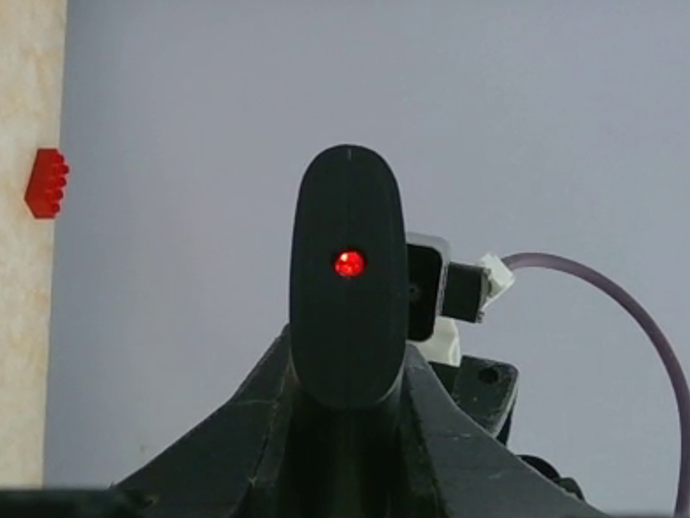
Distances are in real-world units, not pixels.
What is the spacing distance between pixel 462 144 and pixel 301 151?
0.184 m

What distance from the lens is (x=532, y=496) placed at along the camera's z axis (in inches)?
3.17

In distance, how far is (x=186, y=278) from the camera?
83.9 cm

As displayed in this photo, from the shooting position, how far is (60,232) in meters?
0.843

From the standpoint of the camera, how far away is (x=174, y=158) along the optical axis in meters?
0.863

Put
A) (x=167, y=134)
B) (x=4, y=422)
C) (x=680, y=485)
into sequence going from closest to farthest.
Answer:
(x=4, y=422) < (x=680, y=485) < (x=167, y=134)

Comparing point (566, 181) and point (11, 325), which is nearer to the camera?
point (11, 325)

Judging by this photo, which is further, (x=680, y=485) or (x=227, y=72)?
(x=227, y=72)

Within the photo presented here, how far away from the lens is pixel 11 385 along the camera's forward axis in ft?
2.222

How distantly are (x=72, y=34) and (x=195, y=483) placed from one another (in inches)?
35.78

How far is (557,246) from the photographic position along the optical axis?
84.3 cm

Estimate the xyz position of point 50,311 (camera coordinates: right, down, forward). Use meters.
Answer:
(-0.299, 0.053, 0.766)

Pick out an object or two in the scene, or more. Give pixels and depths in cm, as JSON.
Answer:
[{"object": "bar", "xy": [348, 297], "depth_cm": 9.7}]

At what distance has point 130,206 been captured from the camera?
854 mm

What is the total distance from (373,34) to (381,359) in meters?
0.841

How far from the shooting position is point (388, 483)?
11.0 centimetres

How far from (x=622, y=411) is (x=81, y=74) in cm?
71.5

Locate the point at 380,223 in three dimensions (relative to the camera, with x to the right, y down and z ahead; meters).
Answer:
(0.005, -0.005, 0.100)
